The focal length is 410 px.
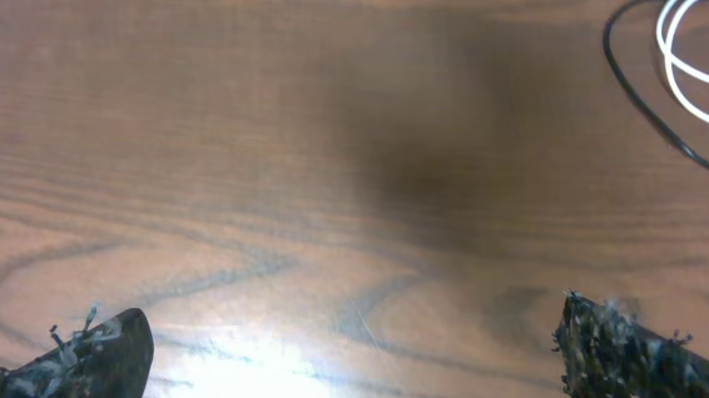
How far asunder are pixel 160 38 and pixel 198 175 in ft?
0.339

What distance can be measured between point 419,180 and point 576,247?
0.107 metres

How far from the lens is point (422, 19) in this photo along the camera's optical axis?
11.17 inches

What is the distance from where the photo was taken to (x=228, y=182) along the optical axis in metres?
0.261

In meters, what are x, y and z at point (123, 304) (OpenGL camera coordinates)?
(-0.143, -0.066, -0.246)

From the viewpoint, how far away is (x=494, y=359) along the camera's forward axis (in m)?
0.246

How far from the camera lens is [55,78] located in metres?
0.271

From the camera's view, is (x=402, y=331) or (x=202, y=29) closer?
(x=402, y=331)

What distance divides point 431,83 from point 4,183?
0.290 metres

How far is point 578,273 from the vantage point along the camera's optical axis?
0.839 feet

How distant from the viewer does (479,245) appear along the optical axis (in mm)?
258

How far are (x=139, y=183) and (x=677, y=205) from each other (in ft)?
1.139

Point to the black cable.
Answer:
(609, 46)

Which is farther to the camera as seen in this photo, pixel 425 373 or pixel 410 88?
pixel 410 88

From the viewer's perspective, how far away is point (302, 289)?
9.87 inches

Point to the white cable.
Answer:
(668,56)

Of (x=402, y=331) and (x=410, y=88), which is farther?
(x=410, y=88)

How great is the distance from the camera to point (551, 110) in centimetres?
27.4

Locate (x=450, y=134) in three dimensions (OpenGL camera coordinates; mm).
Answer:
(63, 42, -270)
